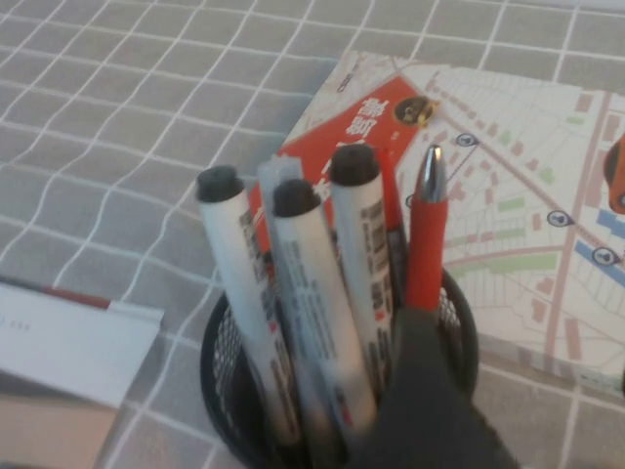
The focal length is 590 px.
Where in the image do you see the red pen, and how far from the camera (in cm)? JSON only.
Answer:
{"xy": [425, 244], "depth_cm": 18.9}

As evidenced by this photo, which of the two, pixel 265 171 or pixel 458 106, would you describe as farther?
pixel 458 106

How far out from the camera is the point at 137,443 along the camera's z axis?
0.955 feet

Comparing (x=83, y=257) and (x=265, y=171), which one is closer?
(x=265, y=171)

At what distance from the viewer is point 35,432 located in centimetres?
30.5

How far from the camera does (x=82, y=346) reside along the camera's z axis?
330mm

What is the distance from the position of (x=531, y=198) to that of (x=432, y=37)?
6.93 inches

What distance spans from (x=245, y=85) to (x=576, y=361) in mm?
298

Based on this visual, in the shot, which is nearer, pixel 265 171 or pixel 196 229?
pixel 265 171

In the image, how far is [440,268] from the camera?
0.196 m

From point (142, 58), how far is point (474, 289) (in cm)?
34.2

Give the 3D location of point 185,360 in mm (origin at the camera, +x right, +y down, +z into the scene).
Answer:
(-63, 63, 314)

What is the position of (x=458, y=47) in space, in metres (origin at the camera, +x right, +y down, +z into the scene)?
(0.110, -0.138, 0.424)

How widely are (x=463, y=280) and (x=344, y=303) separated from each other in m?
0.118

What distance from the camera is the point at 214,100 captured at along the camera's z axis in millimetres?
440

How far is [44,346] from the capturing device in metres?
0.334

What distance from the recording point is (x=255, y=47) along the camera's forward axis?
0.468 m

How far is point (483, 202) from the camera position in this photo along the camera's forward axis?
320 millimetres
